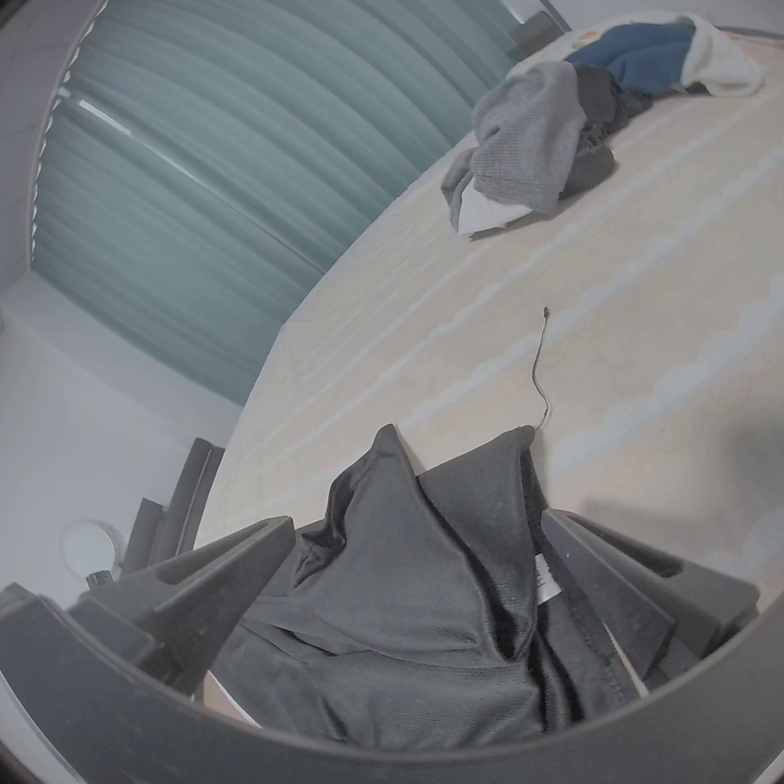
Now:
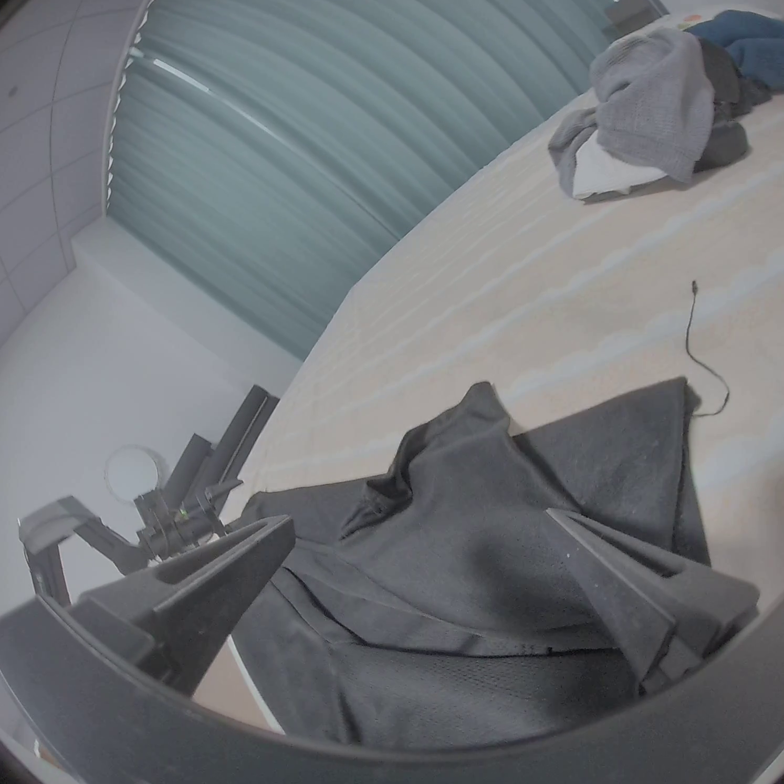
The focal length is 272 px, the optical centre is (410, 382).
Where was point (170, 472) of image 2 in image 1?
[126, 543]
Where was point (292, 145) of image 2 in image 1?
[211, 189]
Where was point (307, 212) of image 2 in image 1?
[230, 256]
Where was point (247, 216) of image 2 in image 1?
[171, 264]
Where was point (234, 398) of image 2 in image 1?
[179, 455]
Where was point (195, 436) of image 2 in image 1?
[144, 501]
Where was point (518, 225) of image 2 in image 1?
[418, 263]
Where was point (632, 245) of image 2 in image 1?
[503, 278]
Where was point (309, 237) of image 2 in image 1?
[234, 280]
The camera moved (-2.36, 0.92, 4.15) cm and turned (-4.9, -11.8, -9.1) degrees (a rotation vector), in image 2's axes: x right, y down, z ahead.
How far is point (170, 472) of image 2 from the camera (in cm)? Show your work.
In image 1: (126, 543)
Lens distortion: too large to triangulate
Depth ≈ 163.9 cm
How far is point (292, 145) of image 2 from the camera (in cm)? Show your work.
In image 1: (211, 189)
Lens distortion: too large to triangulate
Depth ≈ 113.0 cm
